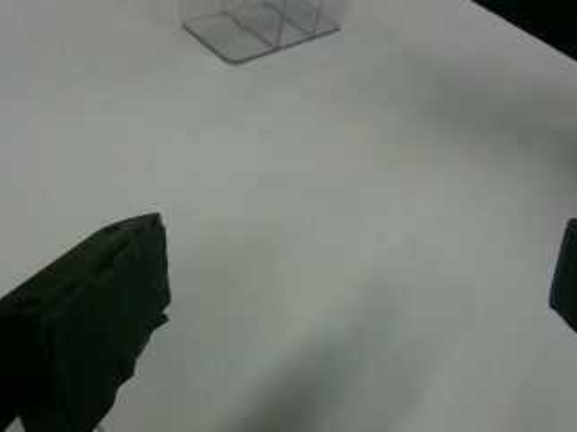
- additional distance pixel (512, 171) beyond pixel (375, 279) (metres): 0.08
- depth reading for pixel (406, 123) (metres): 0.27
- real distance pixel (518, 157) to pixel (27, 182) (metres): 0.30
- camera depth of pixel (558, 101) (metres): 0.34
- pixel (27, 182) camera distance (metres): 0.19
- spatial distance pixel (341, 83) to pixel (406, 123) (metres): 0.06
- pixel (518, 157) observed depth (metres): 0.28
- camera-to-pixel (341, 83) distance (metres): 0.29
